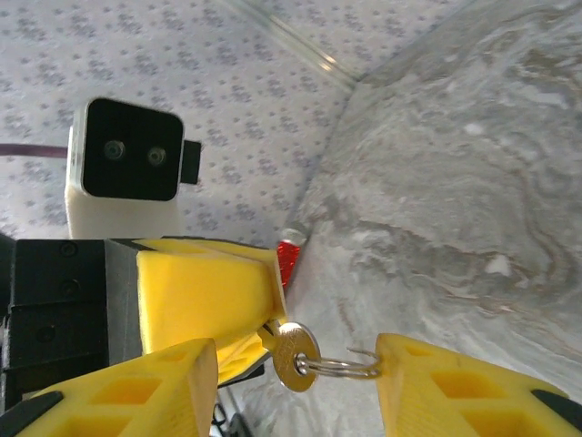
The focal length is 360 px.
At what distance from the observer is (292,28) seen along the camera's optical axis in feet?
2.676

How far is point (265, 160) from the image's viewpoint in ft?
2.686

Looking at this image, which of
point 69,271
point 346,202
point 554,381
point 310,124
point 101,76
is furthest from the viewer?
point 310,124

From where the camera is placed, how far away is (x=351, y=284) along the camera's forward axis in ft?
1.520

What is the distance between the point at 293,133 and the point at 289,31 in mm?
233

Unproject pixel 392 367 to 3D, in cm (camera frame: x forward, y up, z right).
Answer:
(7.8, -3.3, 2.2)

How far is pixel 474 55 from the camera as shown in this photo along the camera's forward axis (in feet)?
1.516

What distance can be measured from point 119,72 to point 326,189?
48.0 centimetres

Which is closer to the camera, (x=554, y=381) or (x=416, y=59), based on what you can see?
(x=554, y=381)

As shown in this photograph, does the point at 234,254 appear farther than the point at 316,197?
No

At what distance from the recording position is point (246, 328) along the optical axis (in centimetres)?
9.3

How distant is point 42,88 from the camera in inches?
26.11

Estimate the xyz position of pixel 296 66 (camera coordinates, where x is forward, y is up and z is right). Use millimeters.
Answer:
(846, 365, 9)

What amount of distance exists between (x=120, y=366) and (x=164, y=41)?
814 mm

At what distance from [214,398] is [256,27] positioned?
34.27 inches

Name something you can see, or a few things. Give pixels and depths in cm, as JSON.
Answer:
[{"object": "key", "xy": [296, 358], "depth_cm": 8.9}]

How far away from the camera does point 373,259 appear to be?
1.471ft

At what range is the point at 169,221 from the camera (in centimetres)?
17.2
